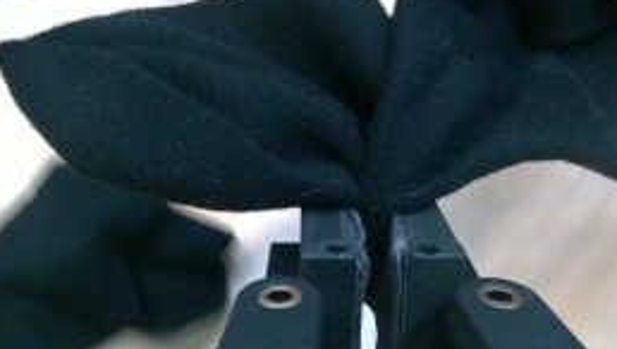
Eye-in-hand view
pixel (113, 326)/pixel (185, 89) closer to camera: pixel (185, 89)
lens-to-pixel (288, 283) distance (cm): 7
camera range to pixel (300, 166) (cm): 10
